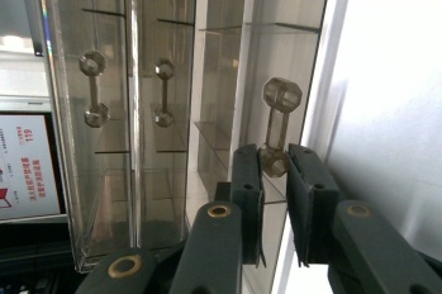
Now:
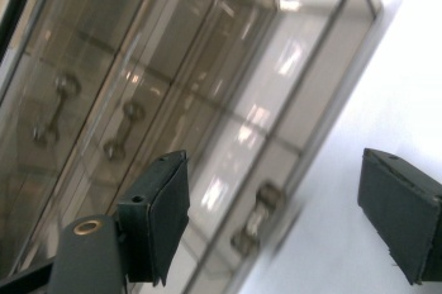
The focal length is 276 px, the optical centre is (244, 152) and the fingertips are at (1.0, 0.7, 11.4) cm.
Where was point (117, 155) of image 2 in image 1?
[167, 120]
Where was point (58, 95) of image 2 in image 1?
[89, 77]
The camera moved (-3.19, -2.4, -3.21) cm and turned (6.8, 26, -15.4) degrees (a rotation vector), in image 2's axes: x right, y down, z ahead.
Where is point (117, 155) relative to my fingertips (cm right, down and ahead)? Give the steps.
Match in image 1: (167, 120)
Lens distortion: small
Corrected for the turn = (167, 120) rotated by (-6.8, -26, 15.4) degrees = (15, 105)
Parallax in x = 15 - 117 = -102 px
Pixels from centre = 15 - 244 = -229 px
Depth = (focal length * move right - pixels from centre * move ahead) / parallax = (276 * (-3.19) - (-229) * (-3.21)) / (-102) = (-880.44 - 735.09) / (-102) = -1615.53 / (-102) = 15.8 cm
Right of the camera = (x - centre x) * depth / focal length = (117 - 244) * 15.8 / 276 = -7.3 cm
Down from the camera = (y - centre y) * depth / focal length = (155 - 152) * 15.8 / 276 = 0.2 cm
Offset = (right, down, depth) - fingertips = (-7.3, 0.2, 15.8) - (1.0, 0.7, 11.4) = (-8.3, -0.5, 4.4) cm
Between the fingers? no
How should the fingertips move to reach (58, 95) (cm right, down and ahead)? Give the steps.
Match in image 1: (89, 77)
Lens distortion: small
Corrected for the turn = (89, 77) rotated by (-6.8, -26, 15.4) degrees = (-96, 9)
Parallax in x = -96 - 58 = -154 px
Pixels from centre = -96 - 244 = -340 px
Depth = (focal length * move right - pixels from centre * move ahead) / parallax = (276 * (-3.19) - (-340) * (-3.21)) / (-154) = (-880.44 - 1091.4) / (-154) = -1971.84 / (-154) = 12.8 cm
Right of the camera = (x - centre x) * depth / focal length = (58 - 244) * 12.8 / 276 = -8.6 cm
Down from the camera = (y - centre y) * depth / focal length = (95 - 152) * 12.8 / 276 = -2.6 cm
Offset = (right, down, depth) - fingertips = (-8.6, -2.6, 12.8) - (1.0, 0.7, 11.4) = (-9.6, -3.3, 1.4) cm
Between the fingers? no
